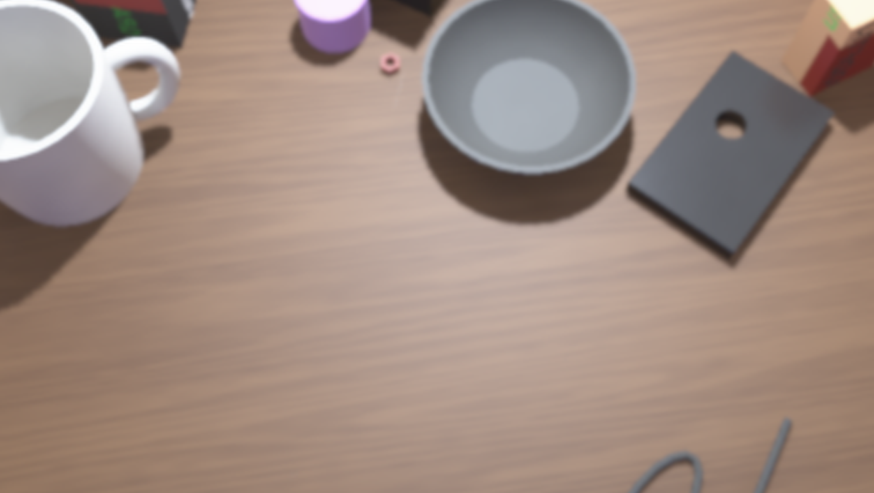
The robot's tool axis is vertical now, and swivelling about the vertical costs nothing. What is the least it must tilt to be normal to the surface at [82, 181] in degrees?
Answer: 87°
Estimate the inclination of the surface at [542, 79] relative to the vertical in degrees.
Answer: 90°
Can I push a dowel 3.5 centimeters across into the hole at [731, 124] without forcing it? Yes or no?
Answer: no
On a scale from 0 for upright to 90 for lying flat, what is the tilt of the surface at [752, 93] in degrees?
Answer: 90°
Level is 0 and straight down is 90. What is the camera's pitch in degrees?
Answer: 68°
